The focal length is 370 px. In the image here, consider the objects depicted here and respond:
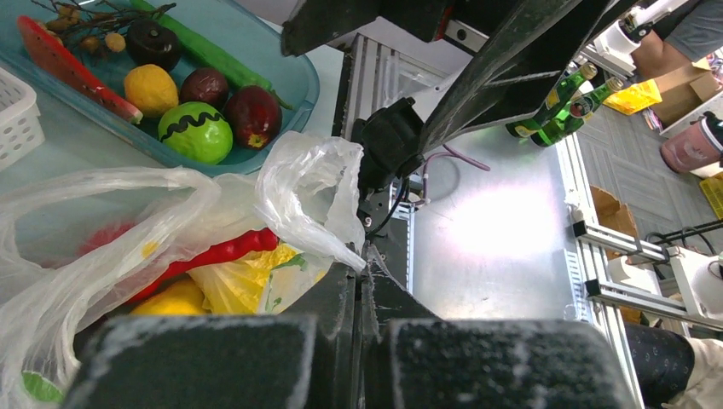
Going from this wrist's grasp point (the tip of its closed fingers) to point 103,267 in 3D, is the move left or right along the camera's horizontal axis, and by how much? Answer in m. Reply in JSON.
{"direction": "left", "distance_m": 0.157}

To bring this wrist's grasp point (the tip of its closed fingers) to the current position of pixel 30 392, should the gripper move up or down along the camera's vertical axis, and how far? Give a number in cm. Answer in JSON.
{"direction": "down", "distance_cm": 8.9}

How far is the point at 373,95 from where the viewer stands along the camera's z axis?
2.161 feet

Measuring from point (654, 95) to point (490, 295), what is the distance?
10.657ft

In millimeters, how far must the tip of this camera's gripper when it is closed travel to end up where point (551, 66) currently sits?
120

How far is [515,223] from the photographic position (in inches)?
26.67

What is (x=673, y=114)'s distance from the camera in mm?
3054

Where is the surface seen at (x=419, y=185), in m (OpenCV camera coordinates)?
(0.090, -0.032, 0.606)

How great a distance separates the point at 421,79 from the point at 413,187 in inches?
10.18

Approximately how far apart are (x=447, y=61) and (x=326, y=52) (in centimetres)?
25.6

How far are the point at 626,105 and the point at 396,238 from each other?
3.274m

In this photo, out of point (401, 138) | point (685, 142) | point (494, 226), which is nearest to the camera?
point (401, 138)

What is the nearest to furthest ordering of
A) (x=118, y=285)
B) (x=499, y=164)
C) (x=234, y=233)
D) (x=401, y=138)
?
(x=118, y=285) < (x=234, y=233) < (x=401, y=138) < (x=499, y=164)

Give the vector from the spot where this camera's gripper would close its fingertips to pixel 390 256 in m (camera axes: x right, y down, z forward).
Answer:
(0.040, 0.055, 0.381)

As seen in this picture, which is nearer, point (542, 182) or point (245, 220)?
point (245, 220)

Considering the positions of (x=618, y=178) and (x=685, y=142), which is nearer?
(x=618, y=178)

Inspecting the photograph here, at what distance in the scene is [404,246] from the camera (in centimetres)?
54.7

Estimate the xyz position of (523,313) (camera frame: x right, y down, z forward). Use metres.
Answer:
(0.260, 0.176, 0.595)

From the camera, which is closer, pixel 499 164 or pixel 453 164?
pixel 453 164

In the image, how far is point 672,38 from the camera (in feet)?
3.642

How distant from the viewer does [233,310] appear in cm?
34.8

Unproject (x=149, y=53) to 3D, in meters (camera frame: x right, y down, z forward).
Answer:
(-0.268, -0.189, 0.453)

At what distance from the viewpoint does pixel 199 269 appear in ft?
1.186

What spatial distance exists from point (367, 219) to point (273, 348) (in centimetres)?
48.5

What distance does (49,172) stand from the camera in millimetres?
396

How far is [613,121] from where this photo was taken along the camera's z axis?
2.871 m

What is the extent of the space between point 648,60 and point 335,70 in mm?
1117
